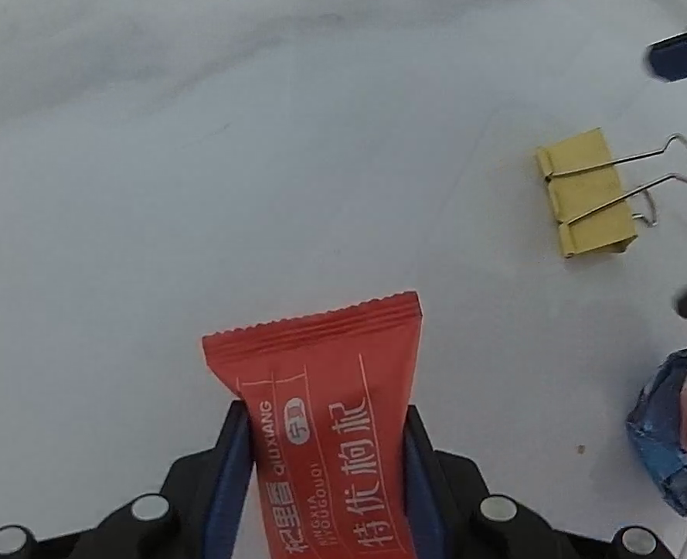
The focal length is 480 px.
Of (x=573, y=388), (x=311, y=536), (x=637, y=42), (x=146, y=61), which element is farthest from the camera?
(x=637, y=42)

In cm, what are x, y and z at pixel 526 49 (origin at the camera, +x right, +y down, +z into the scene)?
(10.2, -12.9, 22.9)

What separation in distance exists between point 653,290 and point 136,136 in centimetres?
24.9

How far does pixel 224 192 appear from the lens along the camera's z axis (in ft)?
0.600

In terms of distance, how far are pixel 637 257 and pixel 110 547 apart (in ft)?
0.769

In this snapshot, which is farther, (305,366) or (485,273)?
(485,273)

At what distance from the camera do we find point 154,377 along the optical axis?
159 millimetres

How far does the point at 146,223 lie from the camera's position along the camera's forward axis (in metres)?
0.176

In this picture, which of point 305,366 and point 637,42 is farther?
point 637,42

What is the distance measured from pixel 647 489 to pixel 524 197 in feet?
0.476

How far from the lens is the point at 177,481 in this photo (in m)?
0.082

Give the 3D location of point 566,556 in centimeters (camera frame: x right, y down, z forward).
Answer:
(3.9, 4.6, 6.5)

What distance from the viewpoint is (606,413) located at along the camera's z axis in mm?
175

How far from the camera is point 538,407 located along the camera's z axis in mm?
173

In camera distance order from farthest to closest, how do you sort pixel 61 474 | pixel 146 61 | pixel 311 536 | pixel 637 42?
pixel 637 42 > pixel 146 61 > pixel 61 474 > pixel 311 536

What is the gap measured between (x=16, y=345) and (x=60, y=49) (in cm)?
15.6

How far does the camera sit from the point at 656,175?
217 mm

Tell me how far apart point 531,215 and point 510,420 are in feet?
0.290

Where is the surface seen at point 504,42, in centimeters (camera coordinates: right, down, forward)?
(8.9, -13.1, 22.8)

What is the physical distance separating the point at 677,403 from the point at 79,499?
0.781ft

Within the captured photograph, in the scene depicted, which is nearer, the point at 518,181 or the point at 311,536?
the point at 311,536

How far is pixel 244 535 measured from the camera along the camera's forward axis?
0.481 ft

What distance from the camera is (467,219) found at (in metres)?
0.192
